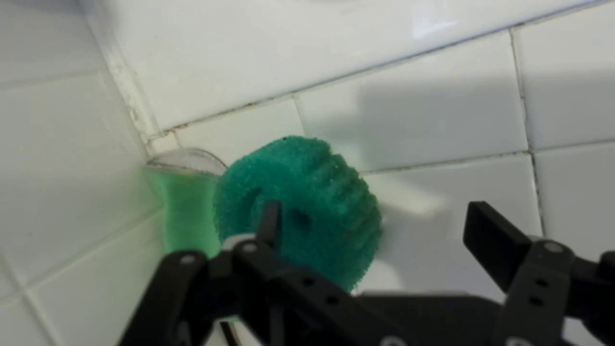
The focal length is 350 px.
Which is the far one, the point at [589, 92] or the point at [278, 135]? The point at [278, 135].
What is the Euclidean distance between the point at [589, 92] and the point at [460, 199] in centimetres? Roughly 7.0 centimetres.
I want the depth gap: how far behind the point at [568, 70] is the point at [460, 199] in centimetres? Roughly 3.9 centimetres.
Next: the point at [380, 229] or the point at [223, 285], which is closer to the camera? The point at [223, 285].
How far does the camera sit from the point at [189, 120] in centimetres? Roughly 25.2 centimetres.
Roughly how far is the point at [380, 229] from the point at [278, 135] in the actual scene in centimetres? Roughly 8.5 centimetres.
